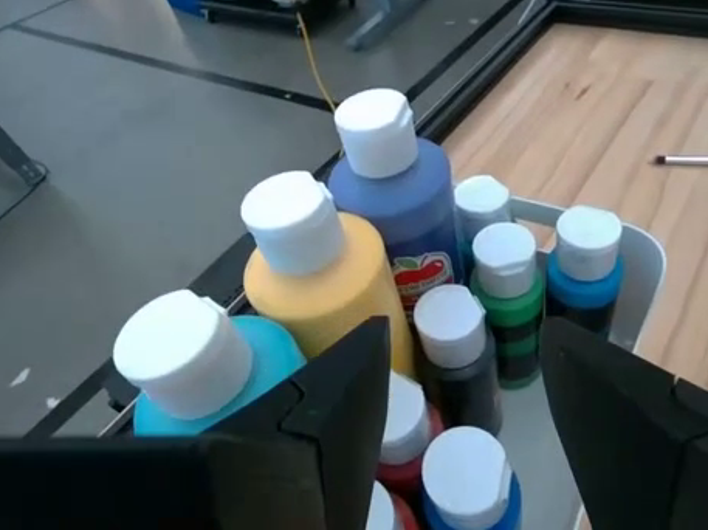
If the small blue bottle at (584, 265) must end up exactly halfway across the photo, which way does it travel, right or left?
left
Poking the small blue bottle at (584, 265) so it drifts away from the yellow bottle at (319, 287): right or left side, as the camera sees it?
left
